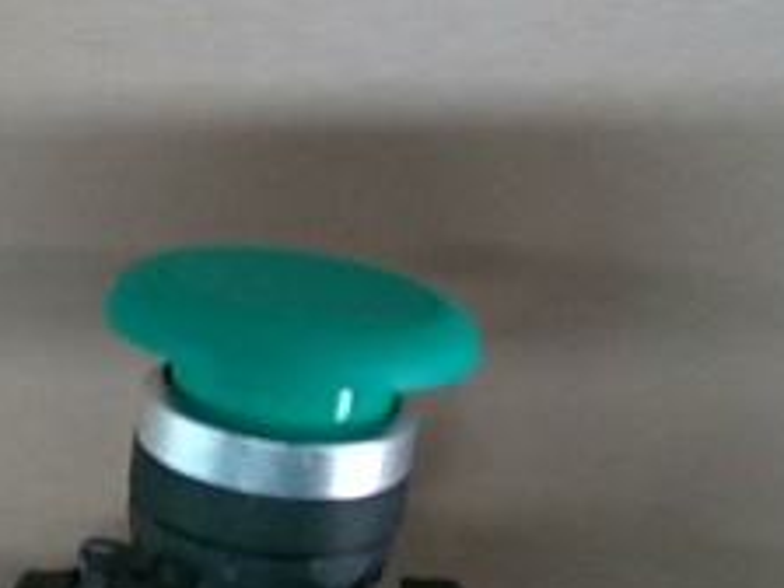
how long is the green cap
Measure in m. about 0.038 meters
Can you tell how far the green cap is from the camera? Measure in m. about 0.134 meters
